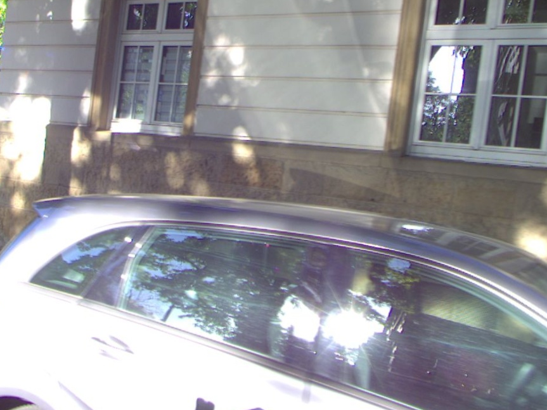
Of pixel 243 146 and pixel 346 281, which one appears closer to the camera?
pixel 346 281

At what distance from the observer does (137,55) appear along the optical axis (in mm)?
7869

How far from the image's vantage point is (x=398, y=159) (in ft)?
20.4

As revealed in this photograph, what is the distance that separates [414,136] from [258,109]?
5.40 ft

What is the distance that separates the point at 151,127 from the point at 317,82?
2.26m

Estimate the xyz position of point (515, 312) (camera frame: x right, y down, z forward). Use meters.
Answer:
(0.68, 0.30, 1.90)

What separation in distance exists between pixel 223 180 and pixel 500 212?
2775mm

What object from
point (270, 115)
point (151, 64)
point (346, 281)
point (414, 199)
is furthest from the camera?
point (151, 64)

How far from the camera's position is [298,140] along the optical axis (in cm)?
669

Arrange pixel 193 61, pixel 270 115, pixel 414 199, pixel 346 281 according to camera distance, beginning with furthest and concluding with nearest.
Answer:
1. pixel 193 61
2. pixel 270 115
3. pixel 414 199
4. pixel 346 281

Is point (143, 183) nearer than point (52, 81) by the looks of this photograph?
Yes

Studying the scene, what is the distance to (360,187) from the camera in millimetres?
6332

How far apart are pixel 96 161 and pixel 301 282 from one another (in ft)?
19.7

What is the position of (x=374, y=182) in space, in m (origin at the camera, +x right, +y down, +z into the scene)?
(0.95, -0.21, 6.28)

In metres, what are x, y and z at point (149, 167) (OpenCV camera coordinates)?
(-1.49, -0.43, 7.34)

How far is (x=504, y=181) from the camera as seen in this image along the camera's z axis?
19.2ft

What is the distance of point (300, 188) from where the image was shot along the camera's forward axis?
6.58 meters

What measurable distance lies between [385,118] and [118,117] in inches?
140

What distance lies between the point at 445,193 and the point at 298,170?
1470 mm

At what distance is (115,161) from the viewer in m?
7.55

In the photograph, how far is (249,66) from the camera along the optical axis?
695 centimetres

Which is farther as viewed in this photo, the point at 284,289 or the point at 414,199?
the point at 414,199

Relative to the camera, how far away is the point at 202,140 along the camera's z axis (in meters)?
7.11
